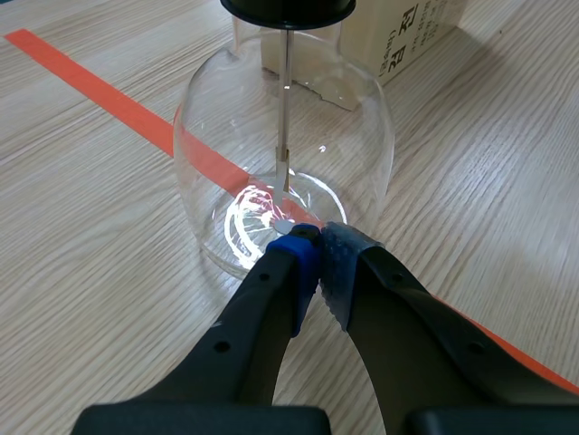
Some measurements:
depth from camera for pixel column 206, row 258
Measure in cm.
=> Looks like 18.3 cm.
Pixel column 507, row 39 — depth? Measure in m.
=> The camera is 0.318 m from pixel column 507, row 39.
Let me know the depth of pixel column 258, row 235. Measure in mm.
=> The depth is 179 mm.
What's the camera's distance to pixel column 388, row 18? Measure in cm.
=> Its depth is about 21.3 cm.
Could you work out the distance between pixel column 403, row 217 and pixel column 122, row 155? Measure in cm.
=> Best guess: 17.6 cm.
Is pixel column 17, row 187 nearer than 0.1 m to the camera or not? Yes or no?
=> No
